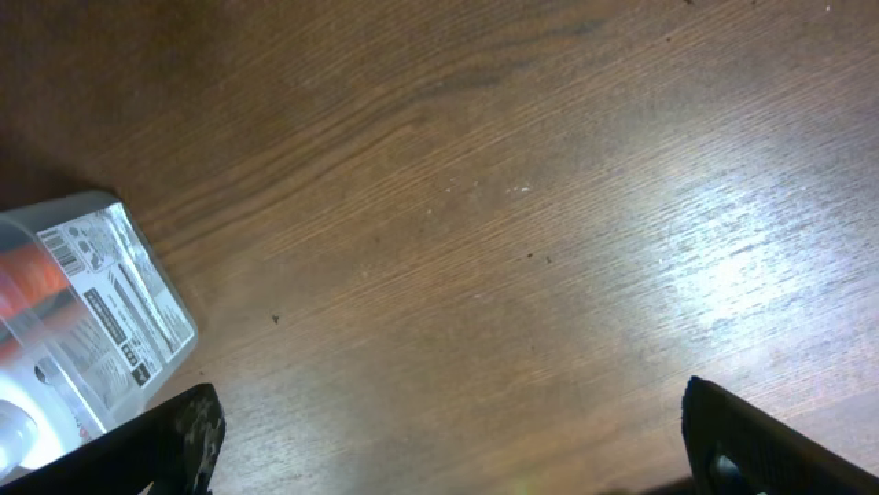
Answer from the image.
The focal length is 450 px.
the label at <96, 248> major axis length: 8.8 centimeters
